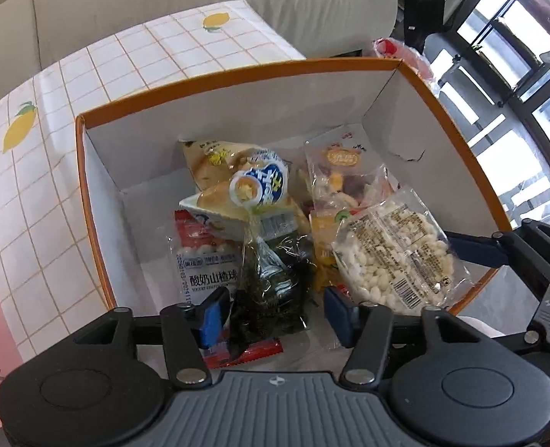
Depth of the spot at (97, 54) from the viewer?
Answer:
11.8 in
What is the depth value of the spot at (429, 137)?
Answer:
9.7 in
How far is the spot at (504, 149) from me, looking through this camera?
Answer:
54.9 in
